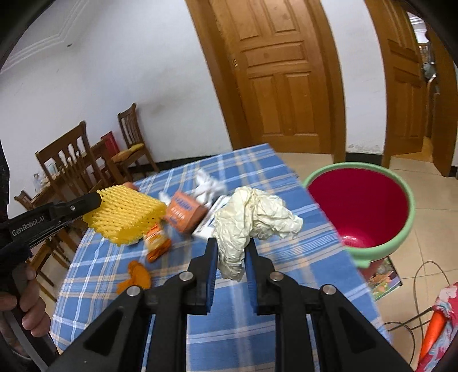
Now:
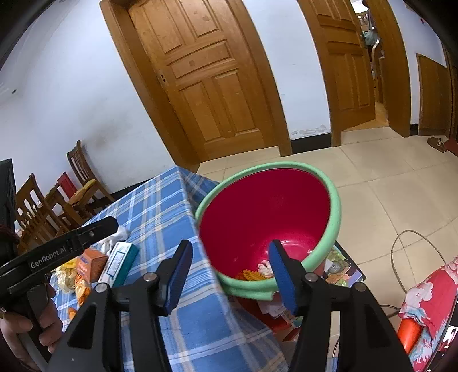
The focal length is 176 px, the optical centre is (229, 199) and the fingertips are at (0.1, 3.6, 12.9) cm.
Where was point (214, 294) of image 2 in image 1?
[344, 250]
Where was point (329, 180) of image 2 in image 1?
[410, 190]
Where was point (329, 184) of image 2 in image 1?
[410, 193]
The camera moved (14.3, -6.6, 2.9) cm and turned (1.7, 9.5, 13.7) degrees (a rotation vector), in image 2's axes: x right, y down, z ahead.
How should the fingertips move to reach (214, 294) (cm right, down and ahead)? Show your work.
Match in image 1: (344, 250)
Lens distortion: too large to triangulate
Depth: about 17.5 cm
Right of the camera: about -1.7 cm
Down from the camera: about 10.6 cm
Offset = (right, down, depth) - fingertips = (-1.7, 10.6, 17.5) - (0.1, 3.6, 12.9) = (-1.8, 7.0, 4.6) cm
Would the fingertips close on that exact spot? no
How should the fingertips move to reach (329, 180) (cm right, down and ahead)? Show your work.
Match in image 1: (410, 190)
Lens distortion: too large to triangulate
Depth: about 23.1 cm
Right of the camera: about 14.9 cm
Down from the camera: about -2.8 cm
Offset = (right, down, depth) - fingertips = (14.9, -2.8, 23.1) - (0.1, 3.6, 12.9) = (14.8, -6.4, 10.2) cm
Would the fingertips close on that exact spot? no
